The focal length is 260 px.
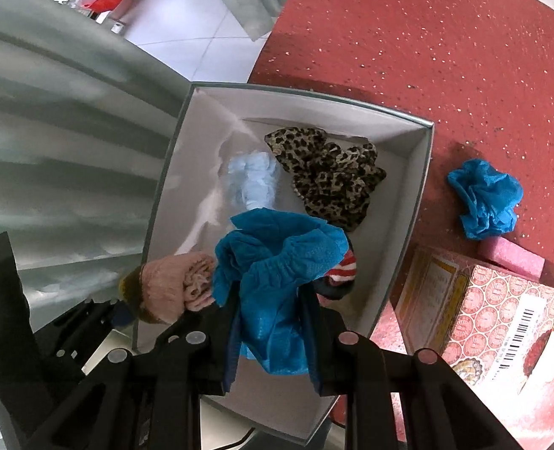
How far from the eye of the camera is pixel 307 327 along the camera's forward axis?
0.287 ft

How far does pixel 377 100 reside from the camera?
0.239 m

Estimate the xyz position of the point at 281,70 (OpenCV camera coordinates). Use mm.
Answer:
(6, -183, 271)

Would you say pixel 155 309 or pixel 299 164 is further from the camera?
pixel 299 164

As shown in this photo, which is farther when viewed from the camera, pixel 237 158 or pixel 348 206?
pixel 237 158

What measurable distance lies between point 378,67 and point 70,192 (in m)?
0.616

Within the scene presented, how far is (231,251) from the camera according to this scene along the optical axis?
0.392 ft

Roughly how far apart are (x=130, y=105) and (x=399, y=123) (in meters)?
0.562

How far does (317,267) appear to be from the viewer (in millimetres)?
105

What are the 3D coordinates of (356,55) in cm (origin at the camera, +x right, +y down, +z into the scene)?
(9.3, -19.4, 24.3)

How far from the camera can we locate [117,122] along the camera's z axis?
480 millimetres

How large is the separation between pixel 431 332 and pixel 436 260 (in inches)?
2.16

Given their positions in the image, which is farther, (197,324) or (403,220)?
(403,220)

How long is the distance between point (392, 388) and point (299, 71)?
0.305 meters

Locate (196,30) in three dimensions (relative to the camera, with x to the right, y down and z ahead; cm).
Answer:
(-39.2, -95.4, 97.2)

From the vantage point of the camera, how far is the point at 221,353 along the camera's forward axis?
71 millimetres

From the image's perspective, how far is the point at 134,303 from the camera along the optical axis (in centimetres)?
15.6

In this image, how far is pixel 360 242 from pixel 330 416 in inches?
8.64

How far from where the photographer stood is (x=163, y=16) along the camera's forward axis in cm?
106.8

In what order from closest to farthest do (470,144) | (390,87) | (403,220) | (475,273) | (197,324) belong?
(475,273) < (197,324) < (403,220) < (470,144) < (390,87)

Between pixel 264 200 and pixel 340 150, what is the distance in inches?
3.20

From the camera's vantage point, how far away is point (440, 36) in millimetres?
207

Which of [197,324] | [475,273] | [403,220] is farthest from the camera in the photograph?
[403,220]
